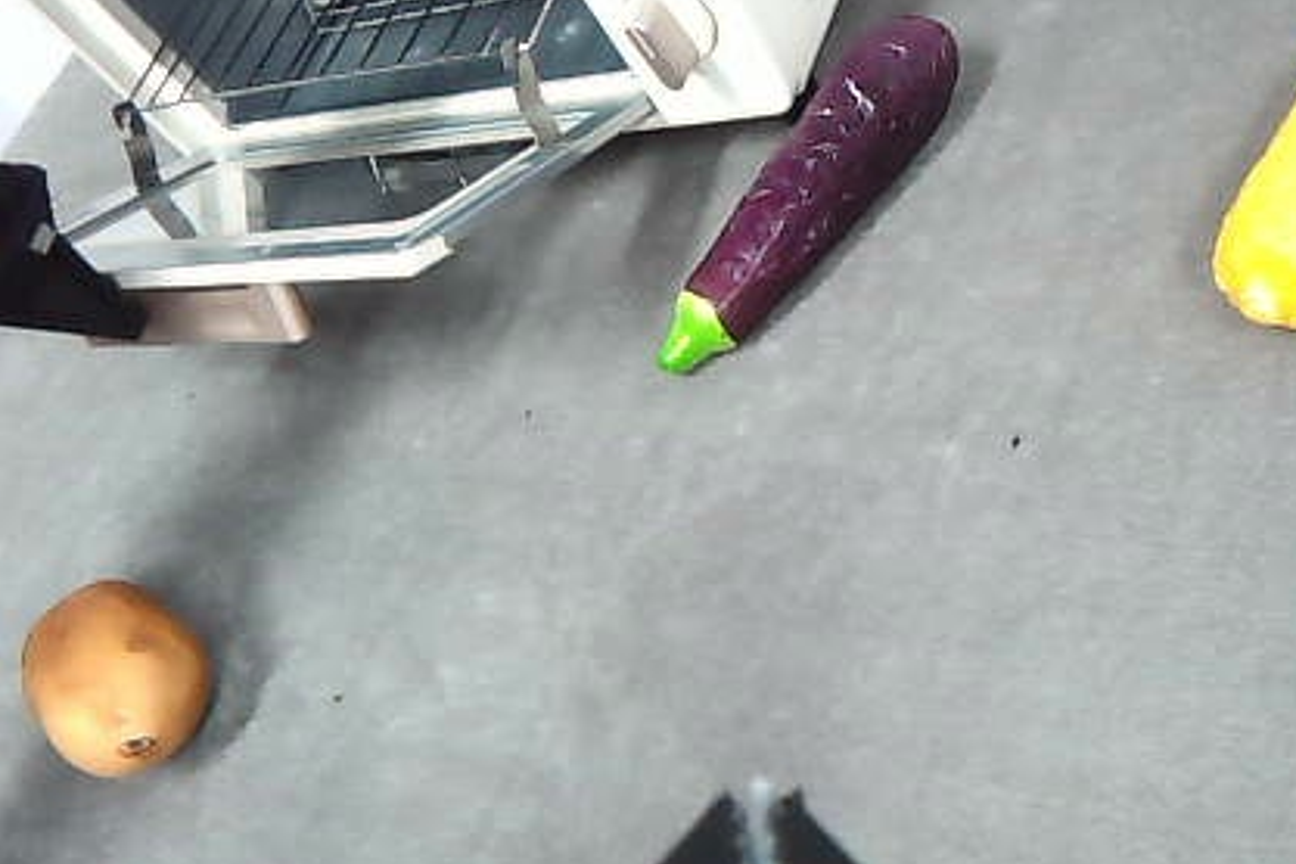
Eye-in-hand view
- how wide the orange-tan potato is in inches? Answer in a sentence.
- The width across the orange-tan potato works out to 3.0 in.
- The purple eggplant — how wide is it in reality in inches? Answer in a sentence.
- For the purple eggplant, the width is 1.6 in.
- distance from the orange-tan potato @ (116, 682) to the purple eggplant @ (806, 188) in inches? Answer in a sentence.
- Taking depth into account, the orange-tan potato and the purple eggplant are 12.4 in apart.
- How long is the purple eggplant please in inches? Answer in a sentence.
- In real life, the purple eggplant is about 6.6 in long.
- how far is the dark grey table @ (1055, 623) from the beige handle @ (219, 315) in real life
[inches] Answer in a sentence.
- The Euclidean distance from the beige handle to the dark grey table measures 13.6 in.
